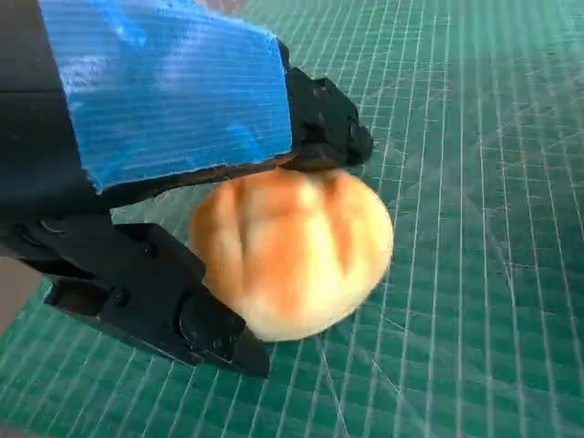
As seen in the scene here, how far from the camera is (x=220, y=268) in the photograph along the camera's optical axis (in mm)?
123

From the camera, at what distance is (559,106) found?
0.189m

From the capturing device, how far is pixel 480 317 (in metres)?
0.131

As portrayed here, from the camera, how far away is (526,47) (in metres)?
0.224

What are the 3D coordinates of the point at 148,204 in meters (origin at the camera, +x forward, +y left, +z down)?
(0.195, 0.078, -0.009)

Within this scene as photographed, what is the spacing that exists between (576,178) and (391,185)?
0.082 m

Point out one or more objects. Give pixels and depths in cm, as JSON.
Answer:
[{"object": "roll", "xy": [293, 251], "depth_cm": 12.1}]

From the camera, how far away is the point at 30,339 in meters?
0.156

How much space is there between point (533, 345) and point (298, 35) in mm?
258

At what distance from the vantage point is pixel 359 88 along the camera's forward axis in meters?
0.226

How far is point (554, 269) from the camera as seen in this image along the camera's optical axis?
0.137 meters

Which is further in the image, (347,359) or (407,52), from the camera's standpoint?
(407,52)

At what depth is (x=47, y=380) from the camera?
5.65 inches

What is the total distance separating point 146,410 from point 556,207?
0.609 feet

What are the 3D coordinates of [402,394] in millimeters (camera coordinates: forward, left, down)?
(120, -38, 59)

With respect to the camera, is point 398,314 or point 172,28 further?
point 398,314

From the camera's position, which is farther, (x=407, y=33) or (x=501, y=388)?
(x=407, y=33)

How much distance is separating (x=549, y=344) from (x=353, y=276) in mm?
72
